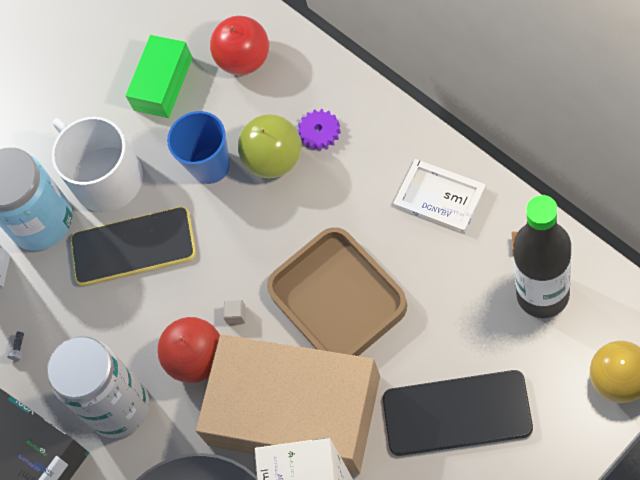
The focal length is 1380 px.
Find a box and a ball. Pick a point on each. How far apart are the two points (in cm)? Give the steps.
Box: at (287, 398), depth ≈ 149.4 cm
Ball: at (617, 371), depth ≈ 144.9 cm
Offset in the image plane ≈ 34.8 cm
Depth offset = 149.4 − 144.9 = 4.5 cm
Straight-line distance = √(offset in the image plane² + depth offset²) = √(34.8² + 4.5²) = 35.1 cm
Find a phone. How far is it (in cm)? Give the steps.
Location: (457, 413)
Edges: (386, 423), (528, 402)
Size in pixels = √((528 − 386)² + (423 − 402)²) = 144 px
Actual size ≈ 15.6 cm
Depth = focal length × actual size ÷ size in pixels = 1380 × 15.6 ÷ 144 = 149.5 cm
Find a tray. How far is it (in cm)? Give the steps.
Location: (440, 196)
Edges: (404, 182), (475, 209)
Size in pixels = √((475 − 404)² + (209 − 182)²) = 76 px
Actual size ≈ 9.1 cm
Depth = focal length × actual size ÷ size in pixels = 1380 × 9.1 ÷ 76 = 165.2 cm
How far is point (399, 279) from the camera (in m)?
1.597
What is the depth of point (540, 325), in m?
1.550
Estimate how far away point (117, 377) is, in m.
1.462
